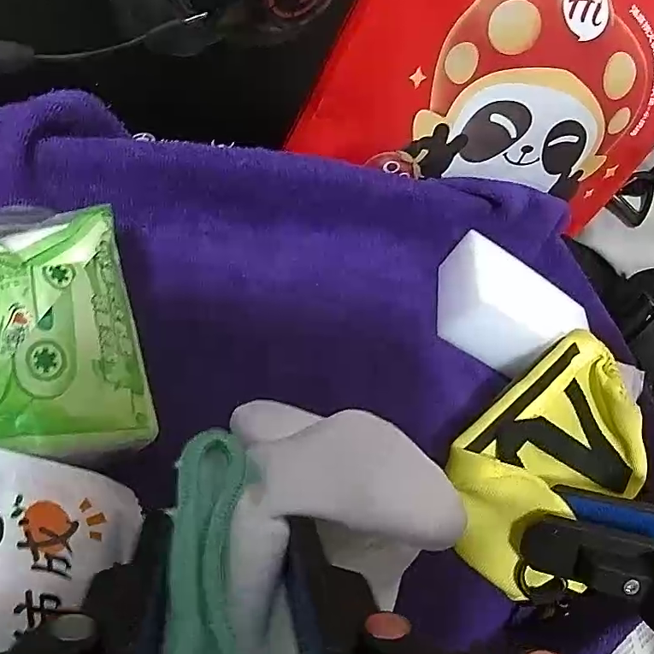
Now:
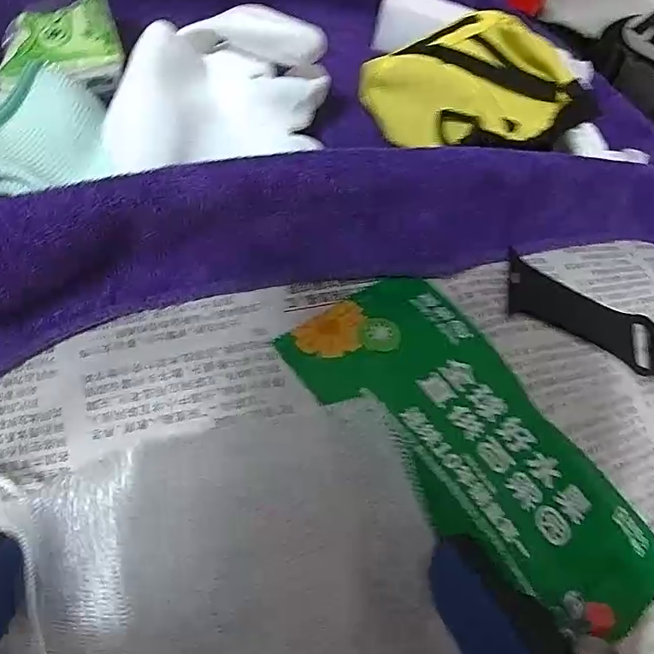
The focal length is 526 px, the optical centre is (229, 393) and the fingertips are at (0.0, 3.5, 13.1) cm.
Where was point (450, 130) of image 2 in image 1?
[528, 577]
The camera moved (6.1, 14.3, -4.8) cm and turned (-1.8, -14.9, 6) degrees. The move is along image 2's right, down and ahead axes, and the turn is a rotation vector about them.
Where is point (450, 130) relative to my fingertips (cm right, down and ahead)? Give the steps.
In image 1: (528, 577)
Lens distortion: too large to triangulate
Depth ≈ 16.2 cm
Right of the camera ≈ 8.1 cm
Down from the camera ≈ -9.6 cm
From the fingertips = (right, down, depth) − fingertips = (8.1, -9.6, 16.2) − (0.0, 3.5, 13.1) = (8.1, -13.1, 3.1) cm
Between the fingers? no
